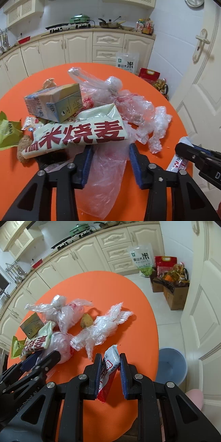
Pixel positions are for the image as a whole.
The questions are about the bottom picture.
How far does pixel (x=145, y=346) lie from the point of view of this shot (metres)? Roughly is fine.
0.14 metres
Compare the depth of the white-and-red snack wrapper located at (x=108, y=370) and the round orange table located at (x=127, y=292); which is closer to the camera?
the white-and-red snack wrapper
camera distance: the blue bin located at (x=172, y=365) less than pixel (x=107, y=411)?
no
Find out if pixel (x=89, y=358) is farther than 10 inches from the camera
no
